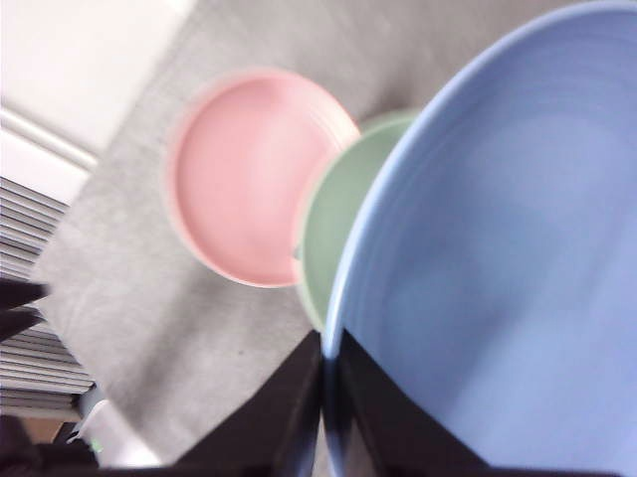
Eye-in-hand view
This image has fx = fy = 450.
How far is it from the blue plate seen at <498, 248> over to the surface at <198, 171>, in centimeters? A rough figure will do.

35 cm.

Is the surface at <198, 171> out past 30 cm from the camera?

Yes.

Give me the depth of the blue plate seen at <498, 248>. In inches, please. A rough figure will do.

6 in.

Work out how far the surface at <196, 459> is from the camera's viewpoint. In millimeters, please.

68 mm.

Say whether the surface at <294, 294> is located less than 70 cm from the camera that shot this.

Yes.

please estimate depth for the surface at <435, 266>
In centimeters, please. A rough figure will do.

14 cm.

